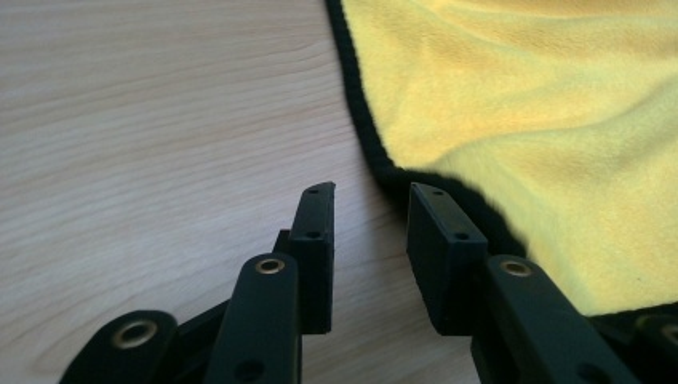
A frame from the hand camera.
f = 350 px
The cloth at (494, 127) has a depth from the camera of 19 centimeters.
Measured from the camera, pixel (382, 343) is 13 centimeters away.
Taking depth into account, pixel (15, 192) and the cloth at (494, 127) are 22 centimeters apart.
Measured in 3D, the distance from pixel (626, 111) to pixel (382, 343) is 20 centimeters.
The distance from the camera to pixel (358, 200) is 16 centimeters.
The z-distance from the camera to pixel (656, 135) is 19 centimeters.
